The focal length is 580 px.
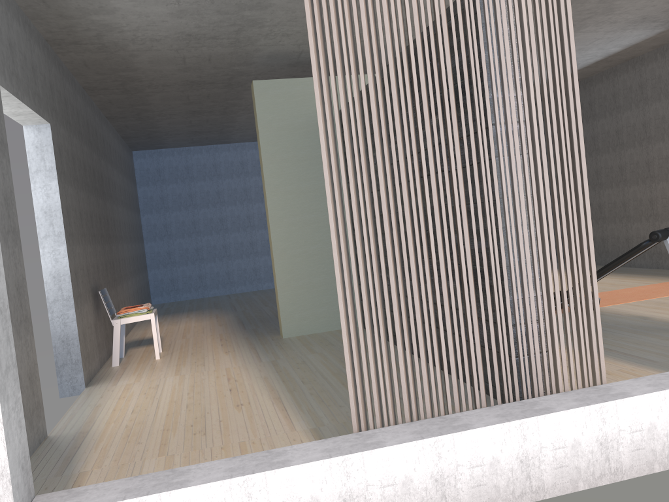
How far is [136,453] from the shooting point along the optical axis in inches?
116

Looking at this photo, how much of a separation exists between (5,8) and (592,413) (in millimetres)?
3971

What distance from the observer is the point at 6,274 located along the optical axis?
9.99ft

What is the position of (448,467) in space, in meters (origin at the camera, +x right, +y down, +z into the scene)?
(0.40, 0.76, 2.04)

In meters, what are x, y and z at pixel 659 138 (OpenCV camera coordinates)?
(4.09, -1.41, 7.29)

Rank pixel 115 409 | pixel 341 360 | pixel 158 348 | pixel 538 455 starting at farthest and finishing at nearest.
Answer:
1. pixel 158 348
2. pixel 341 360
3. pixel 115 409
4. pixel 538 455

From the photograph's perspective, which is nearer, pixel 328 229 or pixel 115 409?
pixel 115 409

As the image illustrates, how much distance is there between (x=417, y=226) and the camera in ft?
7.28

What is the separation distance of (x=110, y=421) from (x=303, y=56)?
3.92m

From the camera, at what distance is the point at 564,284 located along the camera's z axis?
7.77 feet

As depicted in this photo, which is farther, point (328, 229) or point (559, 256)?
point (328, 229)

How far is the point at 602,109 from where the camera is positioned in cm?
824

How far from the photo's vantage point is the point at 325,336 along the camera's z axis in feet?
18.2

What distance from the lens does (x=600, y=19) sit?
18.8ft

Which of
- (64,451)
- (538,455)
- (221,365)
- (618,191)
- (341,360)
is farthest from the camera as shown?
(618,191)

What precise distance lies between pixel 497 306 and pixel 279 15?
3.35m

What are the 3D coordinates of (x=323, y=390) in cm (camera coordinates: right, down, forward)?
(-7, 89, 370)

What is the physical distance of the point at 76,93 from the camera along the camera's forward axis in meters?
5.67

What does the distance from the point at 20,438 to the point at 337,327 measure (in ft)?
13.4

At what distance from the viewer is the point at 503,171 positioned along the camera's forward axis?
230cm

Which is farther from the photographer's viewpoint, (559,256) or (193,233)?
(193,233)

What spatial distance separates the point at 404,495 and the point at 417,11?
177cm

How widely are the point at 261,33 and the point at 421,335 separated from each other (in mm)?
3699
